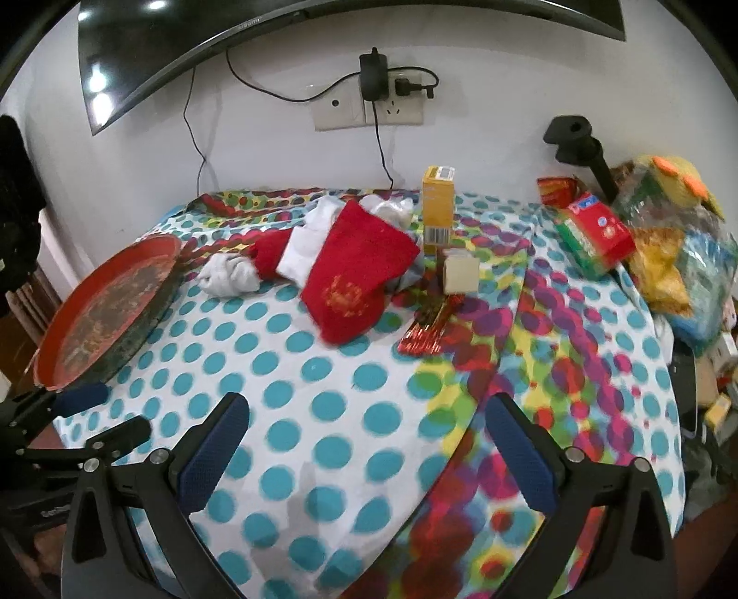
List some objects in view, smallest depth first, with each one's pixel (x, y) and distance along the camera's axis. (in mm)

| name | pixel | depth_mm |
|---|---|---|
| red cloth | [343, 292] | 201 |
| small beige box | [461, 268] | 213 |
| red shiny snack wrapper | [423, 337] | 219 |
| red green snack package | [597, 239] | 227 |
| yellow box | [438, 191] | 242 |
| white sock | [223, 275] | 258 |
| black power adapter | [373, 73] | 270 |
| red cloth | [267, 252] | 273 |
| white wall socket | [395, 110] | 338 |
| white wall socket | [343, 107] | 347 |
| red shiny snack wrapper | [557, 192] | 352 |

